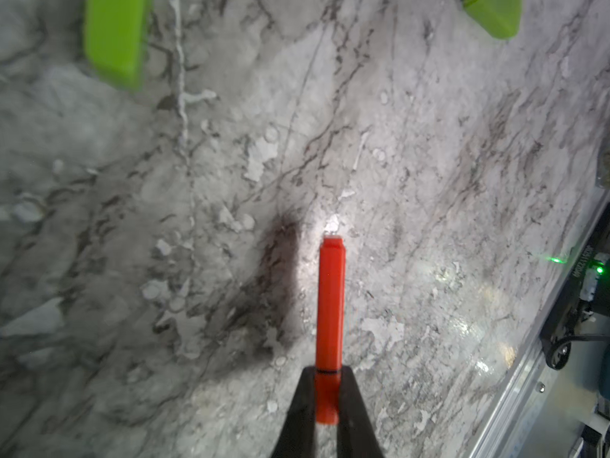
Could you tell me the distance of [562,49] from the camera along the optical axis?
171 mm

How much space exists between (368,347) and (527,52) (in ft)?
0.629

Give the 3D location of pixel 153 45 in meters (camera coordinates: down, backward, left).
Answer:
(-0.044, -0.068, 0.038)

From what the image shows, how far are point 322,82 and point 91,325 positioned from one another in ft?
0.326

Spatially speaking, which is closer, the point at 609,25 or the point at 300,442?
the point at 300,442

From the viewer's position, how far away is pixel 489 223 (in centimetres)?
16.5

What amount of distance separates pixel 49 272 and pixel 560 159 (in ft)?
1.046

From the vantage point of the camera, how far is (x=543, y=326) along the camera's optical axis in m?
0.254

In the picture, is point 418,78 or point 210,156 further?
point 418,78

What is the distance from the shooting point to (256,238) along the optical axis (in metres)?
0.090

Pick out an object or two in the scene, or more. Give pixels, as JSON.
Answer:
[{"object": "usb drive", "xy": [329, 301]}]

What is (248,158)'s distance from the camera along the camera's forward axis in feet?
0.276

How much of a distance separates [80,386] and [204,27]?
98mm

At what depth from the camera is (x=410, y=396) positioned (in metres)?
0.154

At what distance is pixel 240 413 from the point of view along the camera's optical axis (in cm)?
9.9

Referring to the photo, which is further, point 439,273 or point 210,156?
point 439,273

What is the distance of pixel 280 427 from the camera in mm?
110

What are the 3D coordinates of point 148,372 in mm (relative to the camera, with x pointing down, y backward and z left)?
(41, -81, 48)
